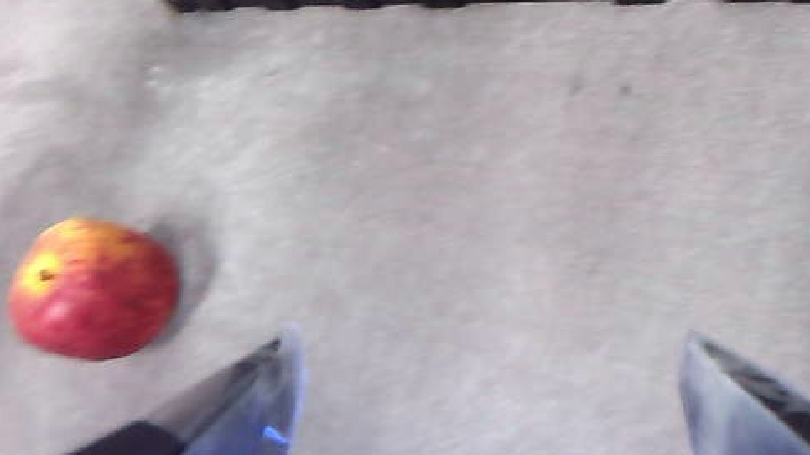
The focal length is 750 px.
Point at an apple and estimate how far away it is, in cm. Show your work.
Pixel: (94, 291)
Endpoints: (81, 358), (108, 222)
Apparent size = √((108 - 81)² + (358 - 222)²) = 139 px
Real size ≈ 7.0 cm
Distance from the camera = focal length × real size / apparent size = 750 × 7.0 / 139 = 37.8 cm
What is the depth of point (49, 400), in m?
0.436
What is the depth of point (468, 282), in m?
0.344
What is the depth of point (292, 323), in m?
0.379
